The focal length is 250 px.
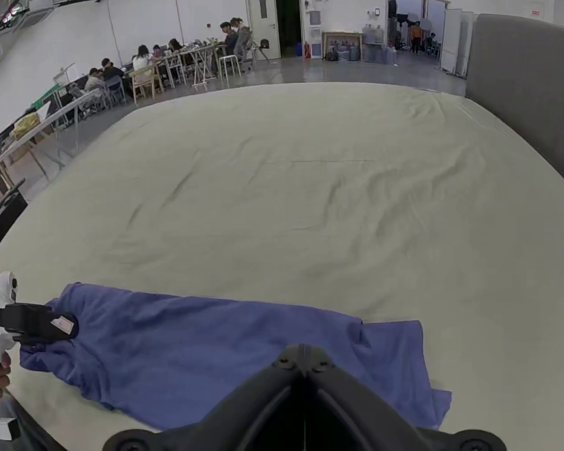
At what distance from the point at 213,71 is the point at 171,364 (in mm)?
5732

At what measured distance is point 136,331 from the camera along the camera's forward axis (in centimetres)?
27.5

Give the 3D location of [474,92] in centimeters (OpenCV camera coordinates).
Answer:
(96.1, -71.6, 90.4)

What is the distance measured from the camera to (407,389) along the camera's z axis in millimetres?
190

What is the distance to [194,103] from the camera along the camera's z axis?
3.567ft

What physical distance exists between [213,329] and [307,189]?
293 mm

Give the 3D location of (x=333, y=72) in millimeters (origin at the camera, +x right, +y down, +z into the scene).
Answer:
(922, -2964, 4156)

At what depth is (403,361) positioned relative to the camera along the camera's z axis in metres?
0.21

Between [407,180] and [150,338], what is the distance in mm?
513

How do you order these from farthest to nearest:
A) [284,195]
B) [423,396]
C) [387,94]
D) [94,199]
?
[387,94] > [94,199] > [284,195] > [423,396]

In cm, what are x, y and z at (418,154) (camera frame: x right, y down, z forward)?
(32.5, -17.7, 52.7)

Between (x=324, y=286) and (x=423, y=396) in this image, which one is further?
(x=324, y=286)

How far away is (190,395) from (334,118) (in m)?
0.76

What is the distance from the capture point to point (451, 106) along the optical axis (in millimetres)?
835

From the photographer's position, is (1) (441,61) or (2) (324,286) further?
(1) (441,61)

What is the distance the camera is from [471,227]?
1.135ft

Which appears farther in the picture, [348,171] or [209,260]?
[348,171]

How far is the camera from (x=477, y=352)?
0.681 ft

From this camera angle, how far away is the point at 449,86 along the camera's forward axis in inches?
141.47

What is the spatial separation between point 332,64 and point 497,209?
579.6 centimetres

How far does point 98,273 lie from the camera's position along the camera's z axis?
37.0 cm

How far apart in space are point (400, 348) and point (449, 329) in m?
0.08

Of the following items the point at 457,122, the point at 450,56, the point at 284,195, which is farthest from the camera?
the point at 450,56
